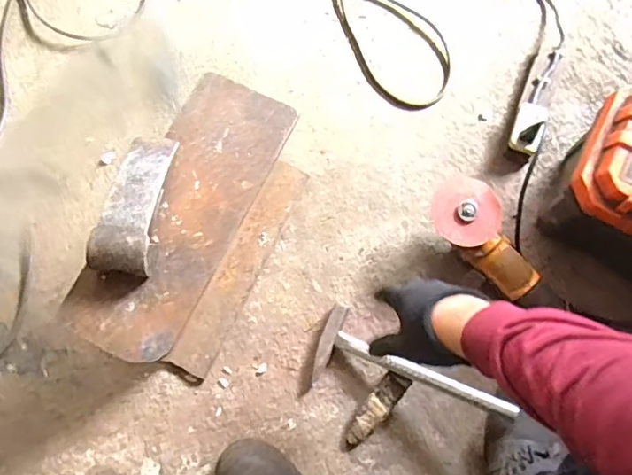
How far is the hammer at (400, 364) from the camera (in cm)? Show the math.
Opposite edges: (312, 374), (520, 408)
Real span across the line of sight ≈ 29.3 cm
Apparent span = √((520 - 312)² + (408 - 374)²) = 211 px
Focal length ≈ 510 px
Depth = focal length × real span / apparent span = 510 × 29.3 / 211 = 70.8 cm
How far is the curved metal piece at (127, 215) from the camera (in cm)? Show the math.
Opposite edges: (146, 138), (115, 271)
Real span across the line of sight ≈ 13.8 cm
Apparent span = √((146 - 115)² + (271 - 138)²) = 137 px
Depth = focal length × real span / apparent span = 510 × 13.8 / 137 = 51.4 cm
